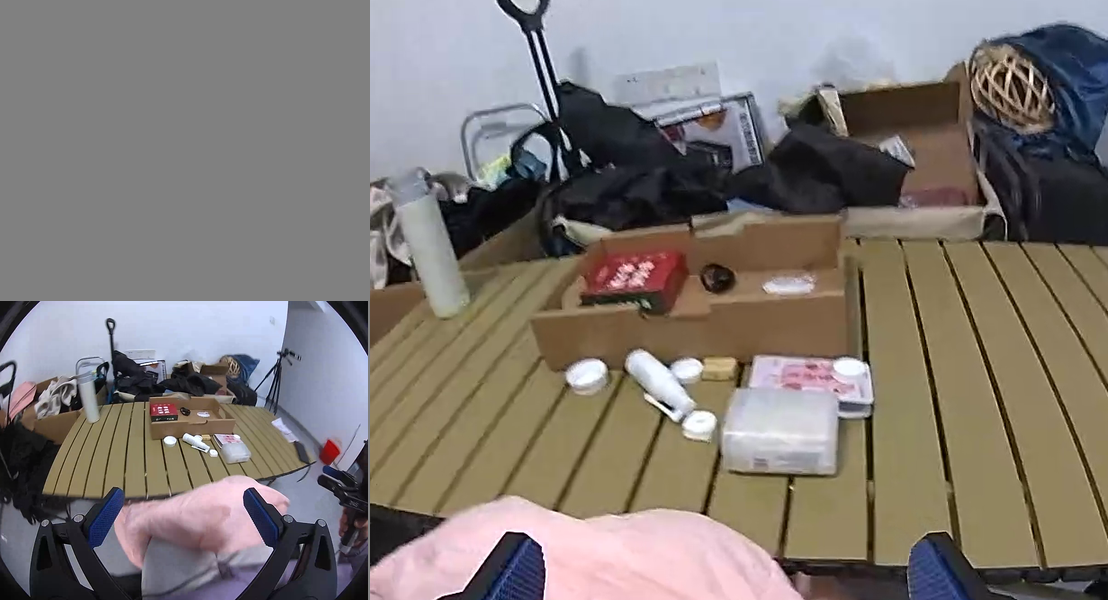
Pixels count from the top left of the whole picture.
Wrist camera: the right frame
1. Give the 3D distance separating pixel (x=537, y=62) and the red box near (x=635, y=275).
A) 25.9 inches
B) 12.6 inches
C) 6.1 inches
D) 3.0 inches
A) 25.9 inches
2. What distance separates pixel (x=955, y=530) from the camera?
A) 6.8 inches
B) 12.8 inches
B) 12.8 inches
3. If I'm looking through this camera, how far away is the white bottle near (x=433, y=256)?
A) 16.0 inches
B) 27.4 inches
B) 27.4 inches
